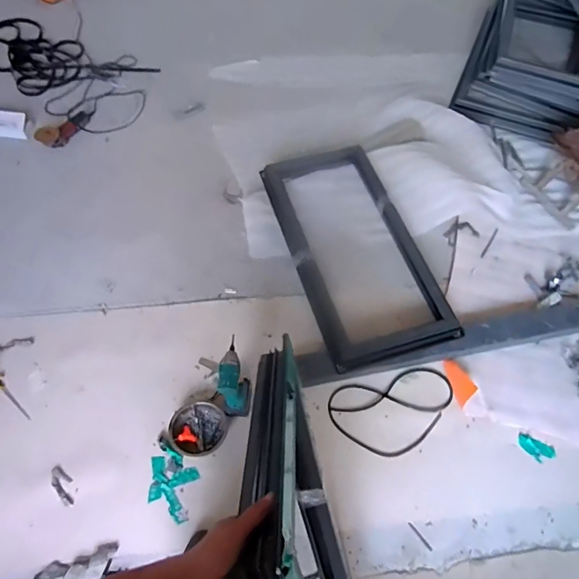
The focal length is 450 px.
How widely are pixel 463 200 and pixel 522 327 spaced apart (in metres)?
0.651

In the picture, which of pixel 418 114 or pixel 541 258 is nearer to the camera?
pixel 541 258

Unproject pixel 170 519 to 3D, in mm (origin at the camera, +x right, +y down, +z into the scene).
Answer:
(-358, 696, 1337)

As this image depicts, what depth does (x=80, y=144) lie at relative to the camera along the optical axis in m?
2.199

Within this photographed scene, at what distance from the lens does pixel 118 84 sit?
2.456 m

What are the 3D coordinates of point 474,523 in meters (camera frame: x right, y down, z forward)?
(0.575, 0.725, 1.356)

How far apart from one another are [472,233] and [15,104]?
7.577 feet

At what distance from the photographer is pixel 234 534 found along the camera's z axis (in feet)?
1.580

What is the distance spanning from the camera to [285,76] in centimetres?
269.7

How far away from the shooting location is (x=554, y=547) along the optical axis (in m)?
1.335

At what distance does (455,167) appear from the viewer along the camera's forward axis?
6.922ft

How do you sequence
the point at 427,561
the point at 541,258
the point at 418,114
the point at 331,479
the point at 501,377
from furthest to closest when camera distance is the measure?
the point at 418,114
the point at 541,258
the point at 501,377
the point at 331,479
the point at 427,561

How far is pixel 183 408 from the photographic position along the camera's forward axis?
1.489 m

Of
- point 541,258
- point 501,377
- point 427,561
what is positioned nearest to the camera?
point 427,561

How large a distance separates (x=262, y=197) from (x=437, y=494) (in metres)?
1.352

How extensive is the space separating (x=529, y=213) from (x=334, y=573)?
5.767 ft

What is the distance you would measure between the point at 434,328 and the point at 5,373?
1504mm

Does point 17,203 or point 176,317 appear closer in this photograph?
point 176,317

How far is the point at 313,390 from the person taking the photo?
1.553 meters

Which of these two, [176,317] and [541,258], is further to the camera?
[541,258]

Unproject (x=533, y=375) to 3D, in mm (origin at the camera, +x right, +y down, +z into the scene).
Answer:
(893, 315, 1627)

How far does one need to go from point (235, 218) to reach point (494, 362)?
1.186 m

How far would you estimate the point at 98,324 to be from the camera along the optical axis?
167.1 cm
